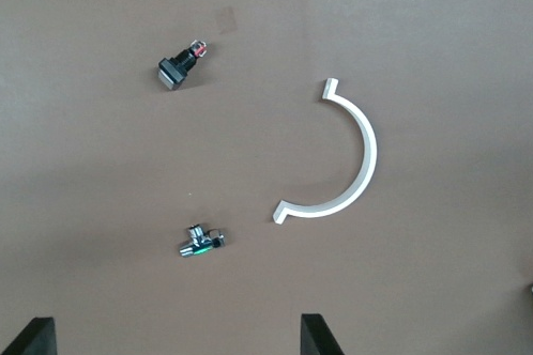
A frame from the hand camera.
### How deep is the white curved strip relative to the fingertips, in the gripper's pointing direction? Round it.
0.37 metres

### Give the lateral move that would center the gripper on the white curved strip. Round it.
Right 0.11 metres

